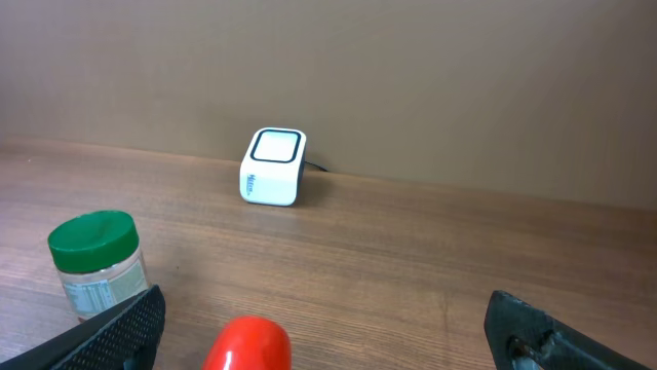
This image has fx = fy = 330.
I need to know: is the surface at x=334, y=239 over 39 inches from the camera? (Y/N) N
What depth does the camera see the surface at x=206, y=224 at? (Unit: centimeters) 46.1 centimeters
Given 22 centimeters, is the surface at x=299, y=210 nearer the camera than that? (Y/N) N
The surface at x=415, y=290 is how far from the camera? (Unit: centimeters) 36.5 centimeters
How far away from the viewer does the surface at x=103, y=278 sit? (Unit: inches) 10.7 inches
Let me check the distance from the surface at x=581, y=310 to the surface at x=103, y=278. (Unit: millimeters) 465 millimeters
